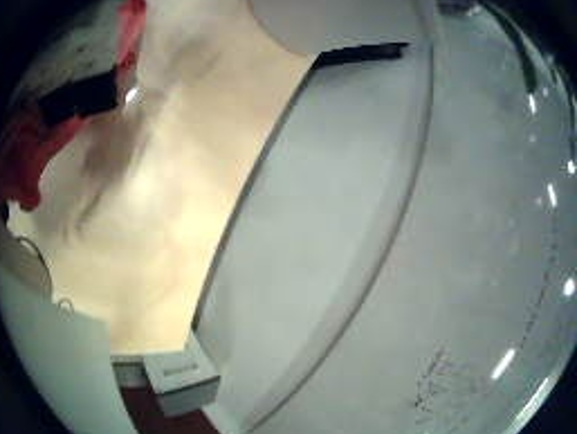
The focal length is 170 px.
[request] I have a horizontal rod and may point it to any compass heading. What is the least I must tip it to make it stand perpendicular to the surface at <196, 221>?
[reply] About 90°
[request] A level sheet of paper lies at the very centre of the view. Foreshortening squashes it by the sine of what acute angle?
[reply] About 39°
